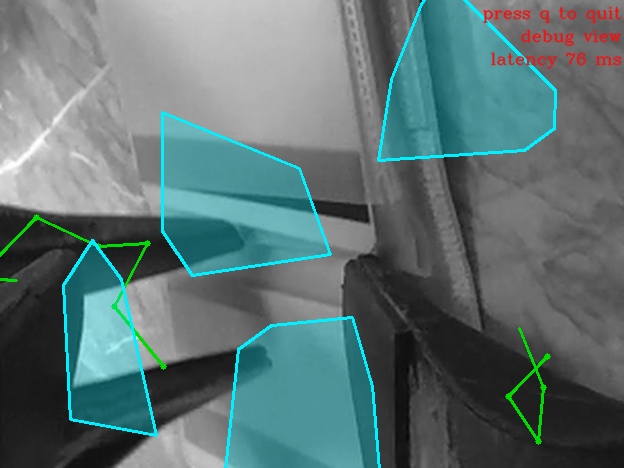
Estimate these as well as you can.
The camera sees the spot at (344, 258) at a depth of 156 mm.
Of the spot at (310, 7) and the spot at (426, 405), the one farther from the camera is the spot at (310, 7).
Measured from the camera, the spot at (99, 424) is 148 mm away.
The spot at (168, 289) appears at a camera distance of 216 mm.
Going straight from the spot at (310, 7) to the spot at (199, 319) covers 95 mm.
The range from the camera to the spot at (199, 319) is 204 mm.
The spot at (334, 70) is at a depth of 136 mm.
